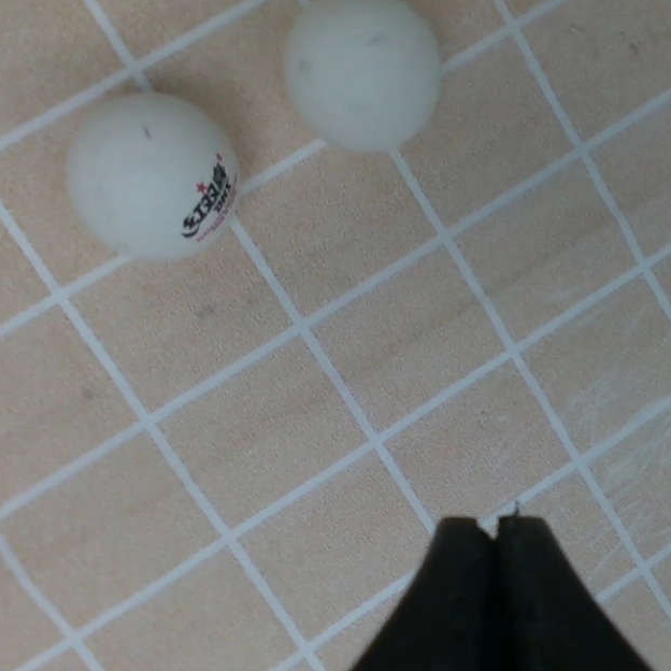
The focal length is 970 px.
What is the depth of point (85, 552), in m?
0.260
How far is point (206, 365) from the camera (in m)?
0.263
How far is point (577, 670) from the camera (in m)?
0.081
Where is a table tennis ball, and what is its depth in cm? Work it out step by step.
Pixel: (362, 63)
Endpoints: (284, 68), (440, 68)
Size in pixels = 440 - 284 = 156 px
True size ≈ 3.8 cm
Distance = focal length × true size / size in pixels = 970 × 3.8 / 156 = 23.6 cm
